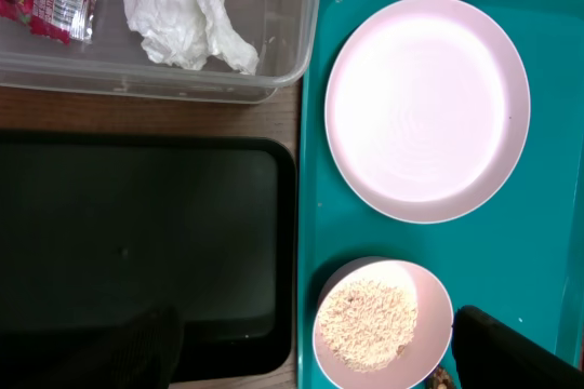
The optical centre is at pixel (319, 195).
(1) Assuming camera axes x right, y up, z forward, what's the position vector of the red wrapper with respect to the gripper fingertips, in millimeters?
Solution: (-176, 152, 139)
